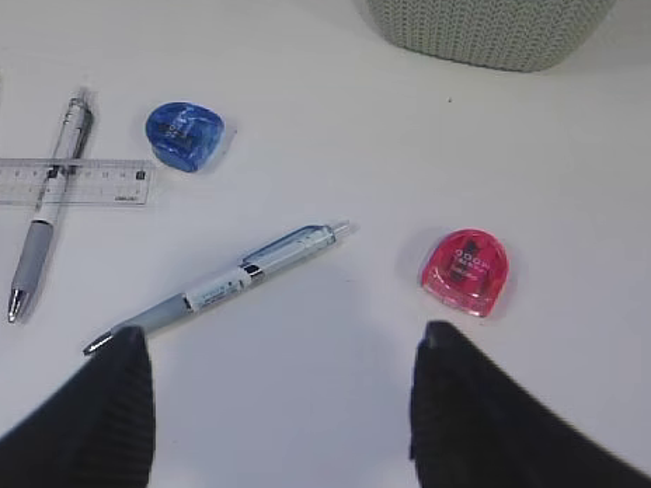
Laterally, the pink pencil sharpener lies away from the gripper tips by 9.6 cm to the right.
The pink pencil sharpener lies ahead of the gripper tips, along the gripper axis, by 19.1 cm.
